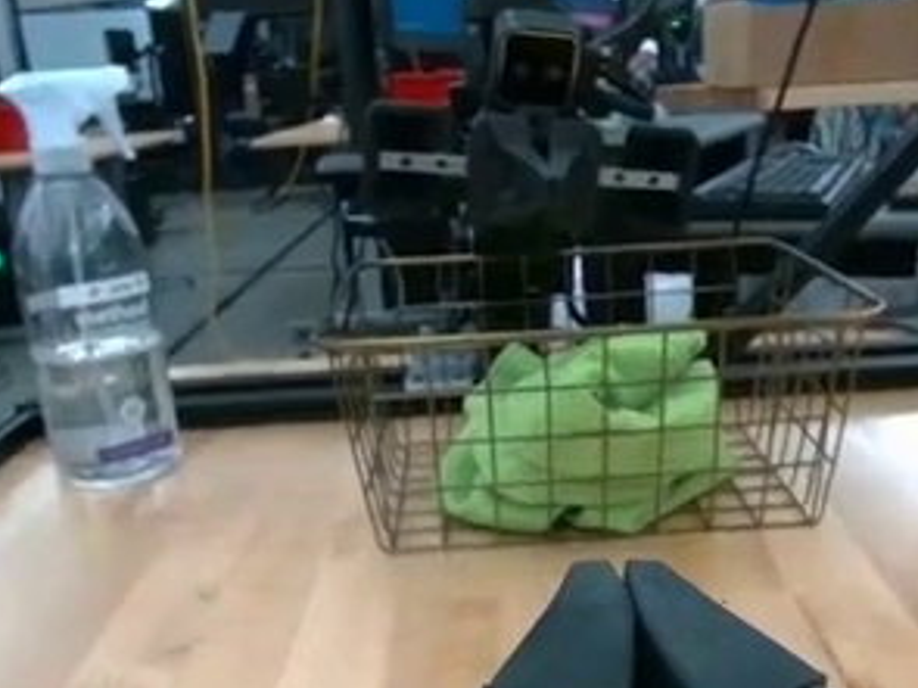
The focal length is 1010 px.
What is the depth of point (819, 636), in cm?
45.3
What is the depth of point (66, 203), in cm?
62.8
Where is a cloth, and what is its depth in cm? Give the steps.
Location: (589, 446)
Edges: (574, 349), (593, 529)
Span in pixels = sqrt((593 - 574)**2 + (529 - 349)**2) = 181 px
Real span ~ 10.0 cm
Distance = focal length * real span / span in pixels = 1010 * 10.0 / 181 = 55.8 cm
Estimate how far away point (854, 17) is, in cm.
203.2
